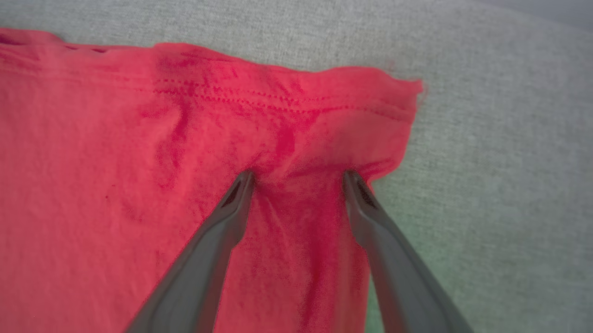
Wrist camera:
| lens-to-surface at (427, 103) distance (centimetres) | 11.2 |
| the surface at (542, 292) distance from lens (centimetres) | 9.5 |
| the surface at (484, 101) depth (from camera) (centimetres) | 10.8 |
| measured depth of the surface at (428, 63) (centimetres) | 11.3 |
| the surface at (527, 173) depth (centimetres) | 9.8 |
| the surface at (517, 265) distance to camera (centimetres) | 9.8 |
